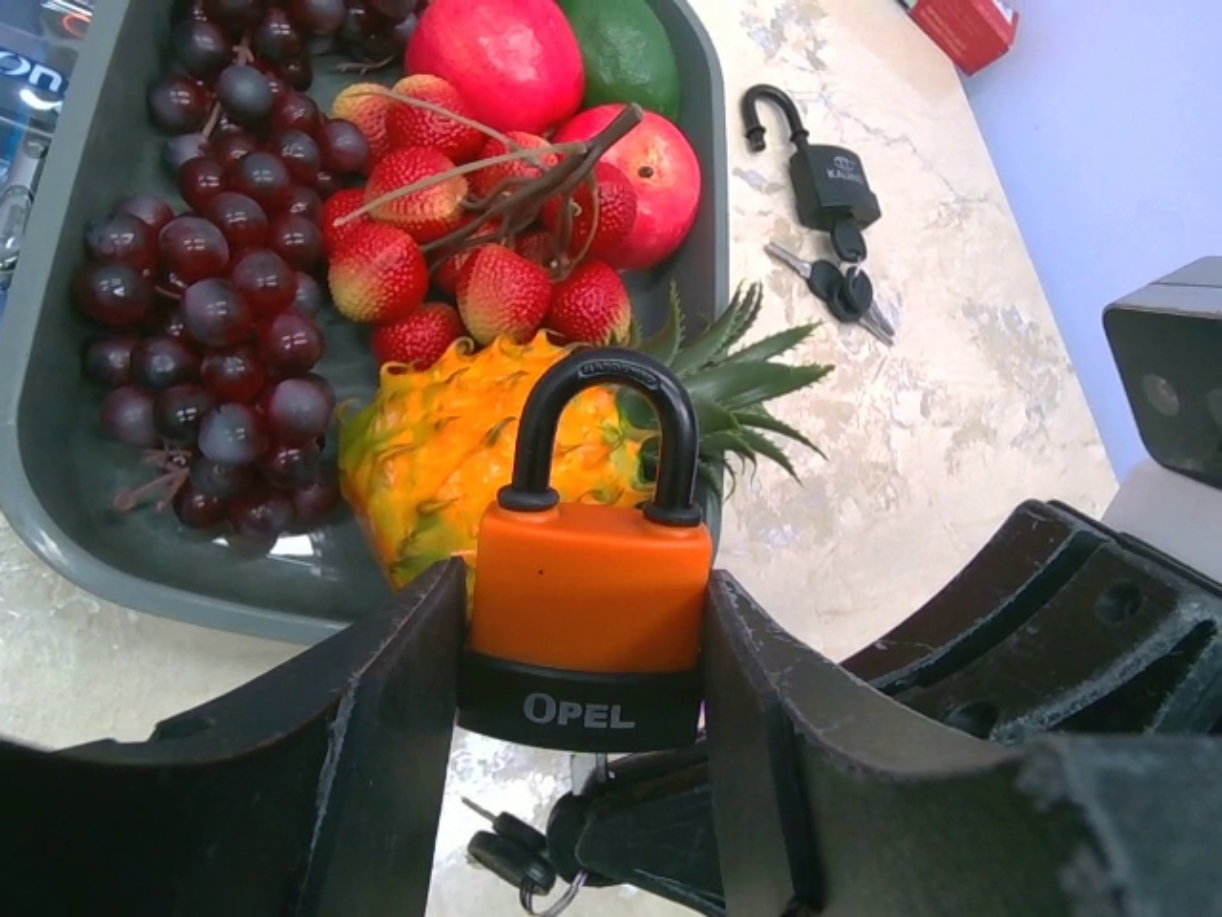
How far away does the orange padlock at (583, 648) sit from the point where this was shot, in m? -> approx. 0.13 m
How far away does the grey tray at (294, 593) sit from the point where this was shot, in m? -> approx. 0.28 m
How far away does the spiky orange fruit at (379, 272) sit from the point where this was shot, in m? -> approx. 0.27 m
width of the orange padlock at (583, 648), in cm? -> approx. 4 cm
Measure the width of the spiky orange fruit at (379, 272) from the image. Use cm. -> approx. 4 cm
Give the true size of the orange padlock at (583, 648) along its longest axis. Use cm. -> approx. 7 cm
